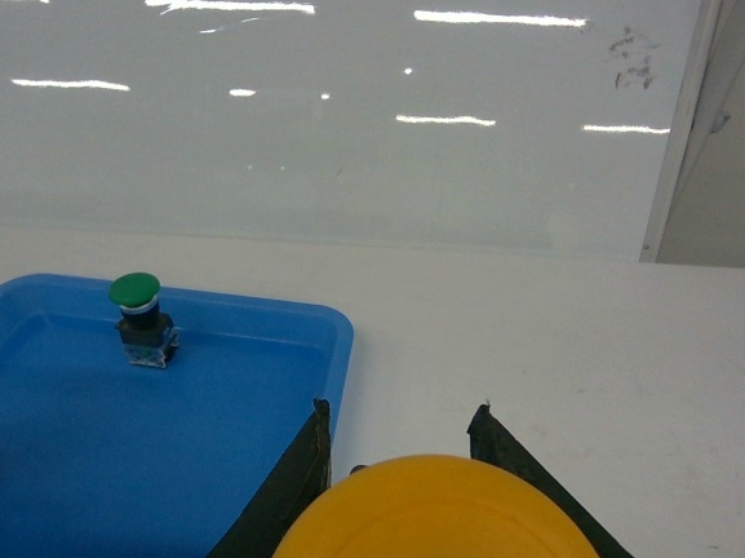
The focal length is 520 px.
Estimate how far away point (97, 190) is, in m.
0.61
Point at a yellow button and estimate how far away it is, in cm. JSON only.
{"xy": [440, 539], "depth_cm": 6.2}
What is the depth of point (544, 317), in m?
0.51
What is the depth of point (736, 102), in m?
0.54
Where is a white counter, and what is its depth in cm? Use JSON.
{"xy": [550, 353], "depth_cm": 47.2}
